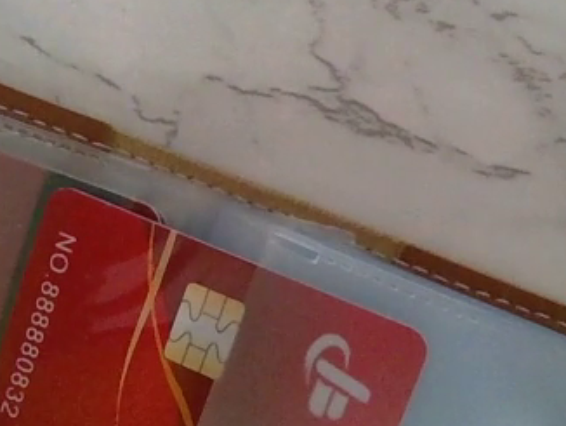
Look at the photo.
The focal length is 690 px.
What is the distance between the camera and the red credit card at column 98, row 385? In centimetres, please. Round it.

9 cm.

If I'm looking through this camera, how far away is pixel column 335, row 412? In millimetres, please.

88 mm.

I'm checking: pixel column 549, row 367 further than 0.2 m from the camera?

No.

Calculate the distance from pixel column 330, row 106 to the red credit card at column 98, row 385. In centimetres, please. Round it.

5 cm.

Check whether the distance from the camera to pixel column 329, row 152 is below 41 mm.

No.

